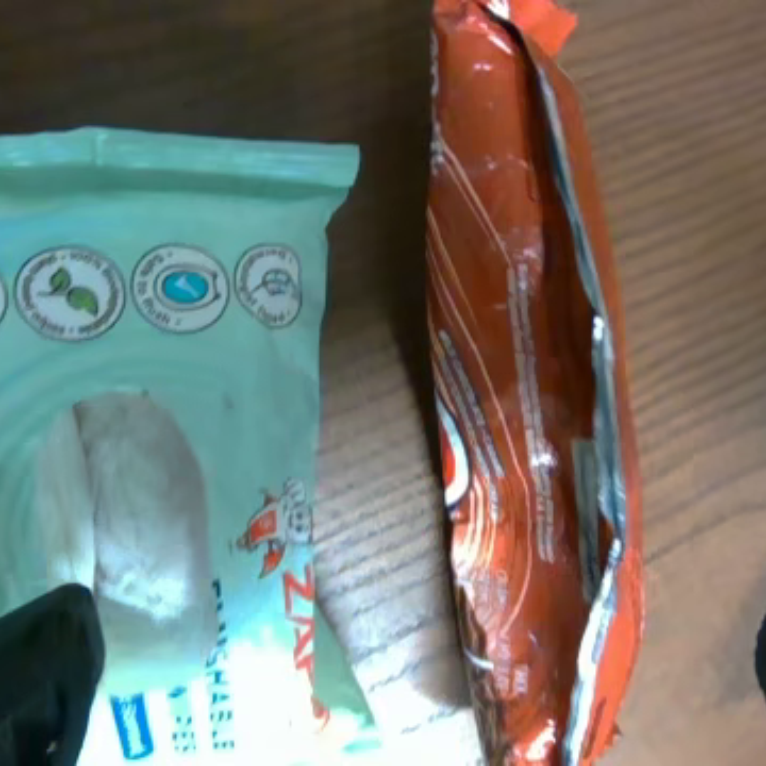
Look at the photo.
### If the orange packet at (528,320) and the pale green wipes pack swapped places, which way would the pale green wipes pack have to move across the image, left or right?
right

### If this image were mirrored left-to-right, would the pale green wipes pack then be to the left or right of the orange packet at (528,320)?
right

